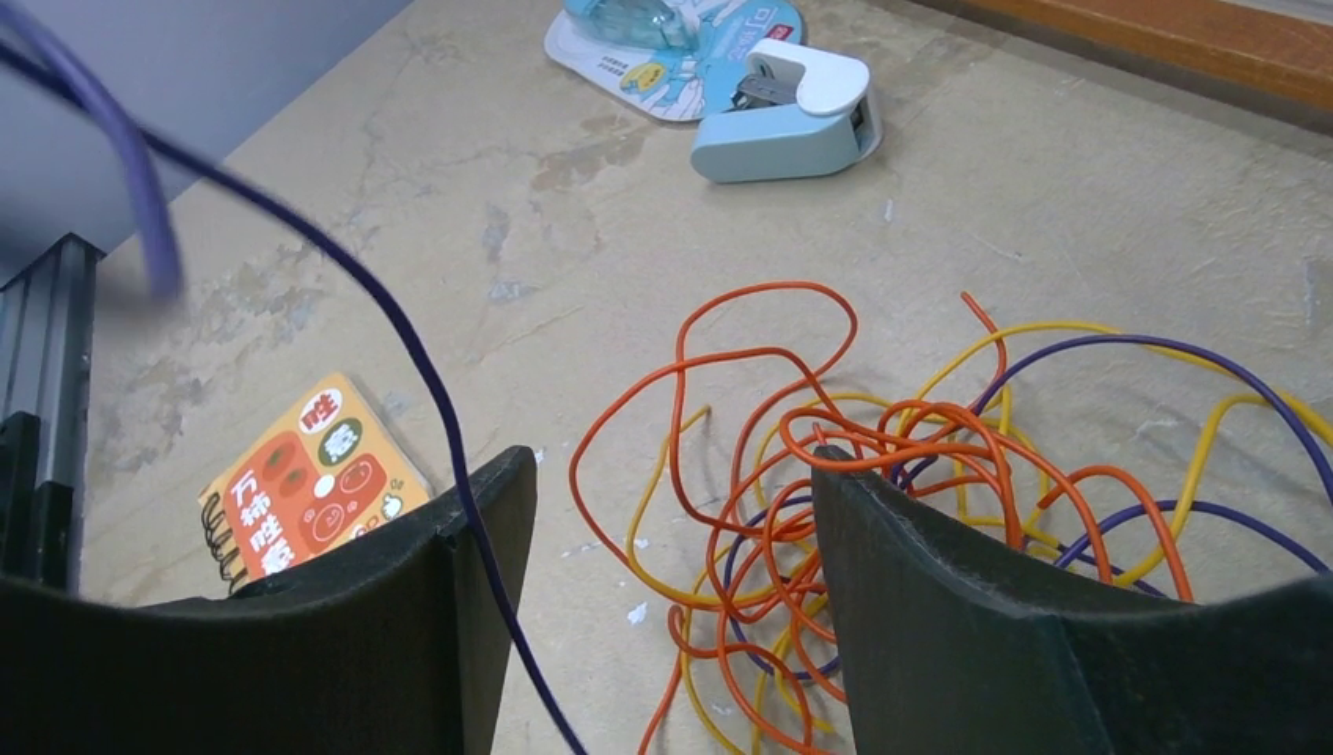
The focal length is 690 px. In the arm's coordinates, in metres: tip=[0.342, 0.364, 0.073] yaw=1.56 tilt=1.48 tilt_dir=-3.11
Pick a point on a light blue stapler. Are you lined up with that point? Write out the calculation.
Light blue stapler: at (797, 129)
Spot straight below the gripper: (751, 540)
Error right in the image ≈ 0.033 m
Error up in the image ≈ 0.135 m
Image right, in the arm's axes = (cos(yaw), sin(yaw)) = (cos(1.56), sin(1.56)) = (0.011, 1.000)
Image up, in the arm's axes = (-sin(yaw), cos(yaw)) = (-1.000, 0.011)
Move = error right * image right + error up * image up = 0.033 * (0.011, 1.000) + 0.135 * (-1.000, 0.011) = (-0.135, 0.034) m
Target = tip + move = (0.342, 0.364) + (-0.135, 0.034) = (0.207, 0.398) m
Distance to move = sqrt((-0.135)^2 + 0.034^2) = 0.139 m
Lined up (within 0.02 m)? 0.139 >= 0.02, so no
